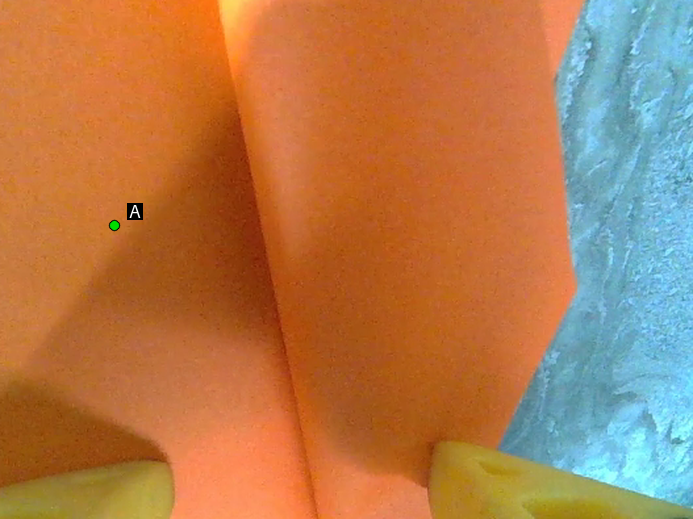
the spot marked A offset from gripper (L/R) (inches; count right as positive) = -0.9
